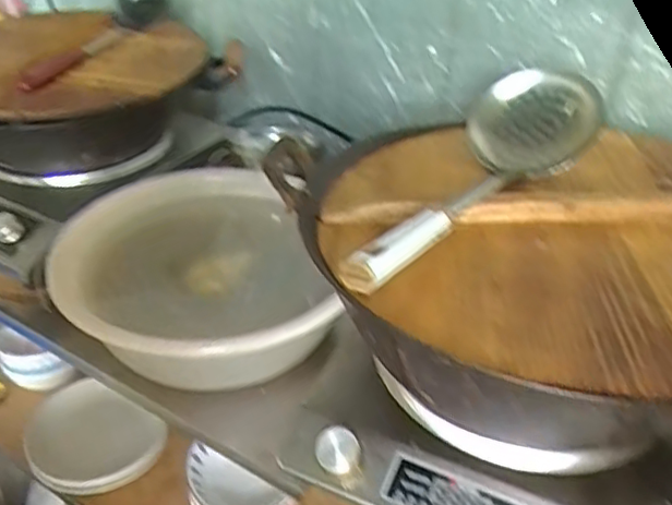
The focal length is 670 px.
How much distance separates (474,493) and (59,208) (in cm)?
68.5

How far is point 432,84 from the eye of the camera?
0.855 metres

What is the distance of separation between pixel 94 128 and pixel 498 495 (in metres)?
0.569

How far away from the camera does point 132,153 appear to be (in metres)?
0.868

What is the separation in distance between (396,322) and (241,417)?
35.3cm

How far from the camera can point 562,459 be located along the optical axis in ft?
1.883

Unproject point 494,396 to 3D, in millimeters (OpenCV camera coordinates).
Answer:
(112, 101, 471)

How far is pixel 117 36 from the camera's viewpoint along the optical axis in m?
0.816

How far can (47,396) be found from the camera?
1176 mm

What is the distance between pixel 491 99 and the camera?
654 mm

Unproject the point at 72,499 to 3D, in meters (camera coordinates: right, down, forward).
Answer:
(-0.418, 0.391, 1.046)

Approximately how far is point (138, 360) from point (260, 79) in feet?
1.799

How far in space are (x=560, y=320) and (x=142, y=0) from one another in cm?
63.9

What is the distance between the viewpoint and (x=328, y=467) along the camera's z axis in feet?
1.891

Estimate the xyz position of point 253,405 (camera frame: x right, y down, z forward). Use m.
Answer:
(-0.095, 0.175, 0.762)

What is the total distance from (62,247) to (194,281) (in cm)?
15.8

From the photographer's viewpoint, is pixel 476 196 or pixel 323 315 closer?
pixel 476 196

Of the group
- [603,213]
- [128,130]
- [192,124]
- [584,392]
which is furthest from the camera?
[192,124]

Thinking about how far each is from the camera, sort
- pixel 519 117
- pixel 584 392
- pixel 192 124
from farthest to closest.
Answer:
pixel 192 124
pixel 519 117
pixel 584 392

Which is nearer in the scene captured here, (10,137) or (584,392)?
(584,392)

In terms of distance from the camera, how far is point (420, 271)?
0.515 m

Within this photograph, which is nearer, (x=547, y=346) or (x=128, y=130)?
(x=547, y=346)

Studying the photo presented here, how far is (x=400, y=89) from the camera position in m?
0.894
